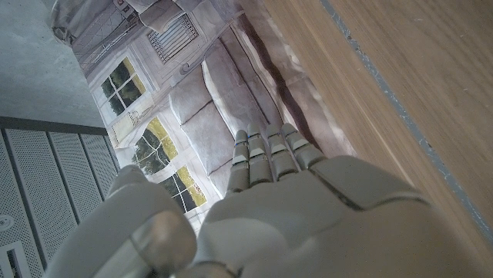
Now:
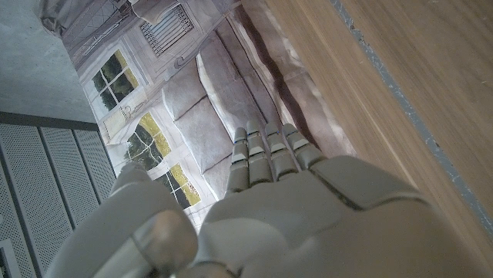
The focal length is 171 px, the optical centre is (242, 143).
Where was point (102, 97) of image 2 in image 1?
[111, 103]
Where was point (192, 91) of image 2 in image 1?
[198, 96]
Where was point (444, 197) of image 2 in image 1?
[438, 194]
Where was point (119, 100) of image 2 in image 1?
[126, 106]
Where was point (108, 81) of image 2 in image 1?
[117, 87]
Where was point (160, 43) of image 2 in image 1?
[166, 51]
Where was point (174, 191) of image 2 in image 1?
[180, 192]
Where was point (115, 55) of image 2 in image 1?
[123, 63]
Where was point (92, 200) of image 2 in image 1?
[98, 202]
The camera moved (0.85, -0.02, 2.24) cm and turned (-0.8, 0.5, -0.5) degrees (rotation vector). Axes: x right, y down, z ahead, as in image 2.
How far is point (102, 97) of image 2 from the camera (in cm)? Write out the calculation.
Match in image 1: (111, 103)
Lens distortion: small
Corrected for the turn = (111, 103) rotated by (0.8, -0.5, 0.5) degrees = (109, 99)
Shift in x = 109 − 102 = 7 px, too small to triangulate
Depth by eye ≈ 73.9 cm
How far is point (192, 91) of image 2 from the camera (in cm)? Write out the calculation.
Match in image 1: (198, 96)
Lens distortion: small
Corrected for the turn = (198, 96) rotated by (0.8, -0.5, 0.5) degrees = (197, 93)
Shift in x = 197 − 192 = 5 px, too small to triangulate
Depth by eye ≈ 55.6 cm
